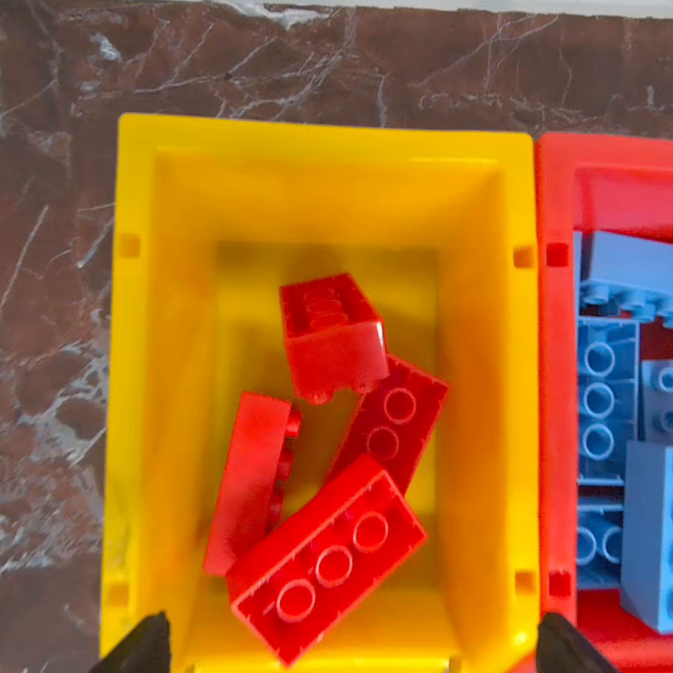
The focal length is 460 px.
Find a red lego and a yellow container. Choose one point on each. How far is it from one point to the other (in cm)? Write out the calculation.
Red lego: pixel (321, 562), depth ≈ 15.7 cm
Yellow container: pixel (252, 207), depth ≈ 16.7 cm
Gap in the image plane ≈ 11.9 cm
Depth gap = 16.7 - 15.7 = 1.0 cm
Total distance = √(gap in the image plane² + depth gap²) = √(11.9² + 1.0²) = 11.9 cm
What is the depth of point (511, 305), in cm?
13.5
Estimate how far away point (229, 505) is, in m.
0.168
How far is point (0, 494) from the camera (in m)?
0.196
